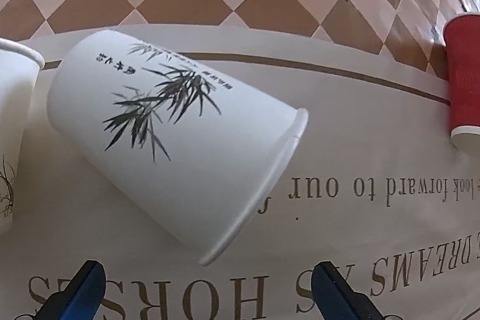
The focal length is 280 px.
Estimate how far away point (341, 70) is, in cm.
15.6
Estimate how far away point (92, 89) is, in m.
0.08
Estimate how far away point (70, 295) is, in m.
0.08
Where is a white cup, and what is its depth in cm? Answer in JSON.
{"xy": [196, 145], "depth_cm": 7.9}
